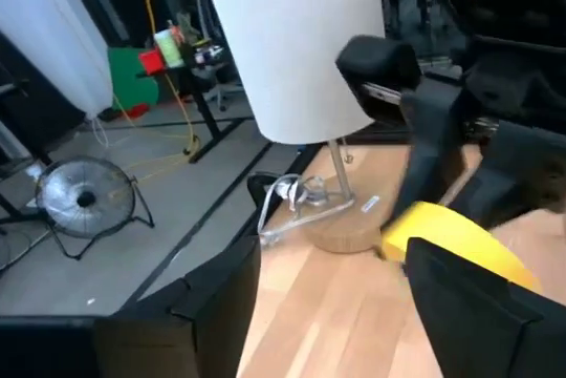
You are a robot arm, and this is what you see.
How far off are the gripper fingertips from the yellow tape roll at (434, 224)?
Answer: 5.1cm
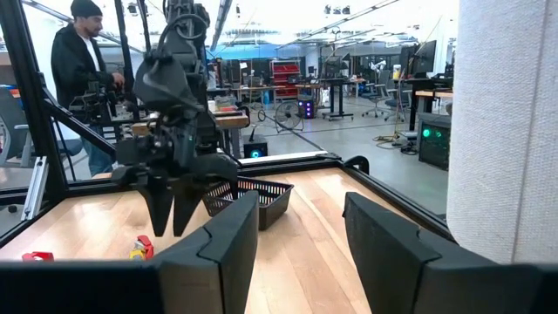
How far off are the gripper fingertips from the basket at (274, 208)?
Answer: 40.9cm
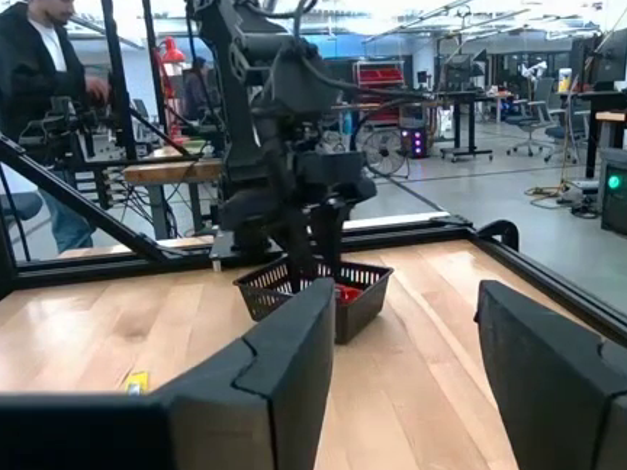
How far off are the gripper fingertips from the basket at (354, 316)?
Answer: 40.3cm
